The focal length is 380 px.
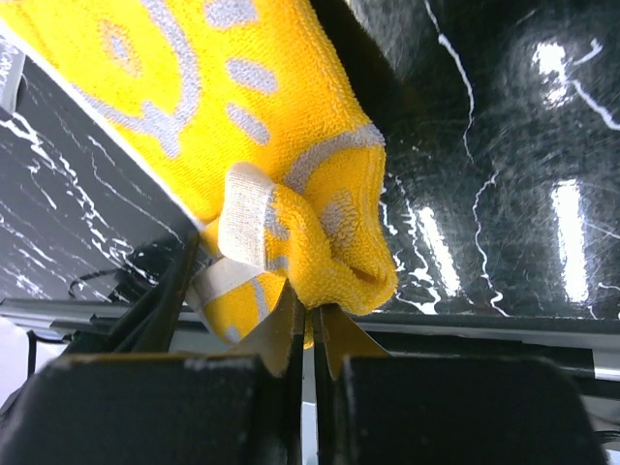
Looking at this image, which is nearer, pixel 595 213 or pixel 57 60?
pixel 595 213

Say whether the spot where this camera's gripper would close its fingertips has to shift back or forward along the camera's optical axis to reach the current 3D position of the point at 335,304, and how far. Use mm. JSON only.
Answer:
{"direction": "back", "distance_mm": 37}

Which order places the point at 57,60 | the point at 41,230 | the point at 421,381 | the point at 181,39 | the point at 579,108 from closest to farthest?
1. the point at 421,381
2. the point at 579,108
3. the point at 181,39
4. the point at 57,60
5. the point at 41,230

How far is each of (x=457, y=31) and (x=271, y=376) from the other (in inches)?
4.11

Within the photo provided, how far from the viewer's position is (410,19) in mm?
105

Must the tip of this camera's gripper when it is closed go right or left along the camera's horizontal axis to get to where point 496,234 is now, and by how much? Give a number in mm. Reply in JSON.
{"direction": "right", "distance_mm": 75}

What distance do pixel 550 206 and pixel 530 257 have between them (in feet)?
0.09

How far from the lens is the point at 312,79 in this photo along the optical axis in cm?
11.7

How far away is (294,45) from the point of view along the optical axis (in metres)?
0.11

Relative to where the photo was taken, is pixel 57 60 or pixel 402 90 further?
pixel 57 60

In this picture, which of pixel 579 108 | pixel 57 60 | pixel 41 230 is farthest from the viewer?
pixel 41 230

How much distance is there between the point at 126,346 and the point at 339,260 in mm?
130

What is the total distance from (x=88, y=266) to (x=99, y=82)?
23.3cm

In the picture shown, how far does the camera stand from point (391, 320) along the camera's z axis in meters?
0.23

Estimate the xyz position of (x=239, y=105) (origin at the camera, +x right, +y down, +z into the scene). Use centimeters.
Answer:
(-2.7, -4.7, 13.6)

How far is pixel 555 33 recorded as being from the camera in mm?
96

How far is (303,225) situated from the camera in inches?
4.54

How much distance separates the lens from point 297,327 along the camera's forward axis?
0.308 ft

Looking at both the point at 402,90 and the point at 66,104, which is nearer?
the point at 402,90

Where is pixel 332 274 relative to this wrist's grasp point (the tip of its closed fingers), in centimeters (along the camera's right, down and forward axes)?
(0.7, -0.8, -3.6)

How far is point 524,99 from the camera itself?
0.11 metres

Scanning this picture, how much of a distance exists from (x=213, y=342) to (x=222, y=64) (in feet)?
0.95

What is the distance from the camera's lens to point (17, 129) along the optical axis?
21.5cm

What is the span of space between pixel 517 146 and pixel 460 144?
1.7 cm

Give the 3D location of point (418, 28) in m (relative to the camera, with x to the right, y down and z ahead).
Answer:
(0.030, -0.059, 0.106)

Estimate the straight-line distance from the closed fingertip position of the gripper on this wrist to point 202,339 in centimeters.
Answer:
25.6

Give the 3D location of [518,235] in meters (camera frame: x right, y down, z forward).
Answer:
(0.080, 0.000, 0.147)
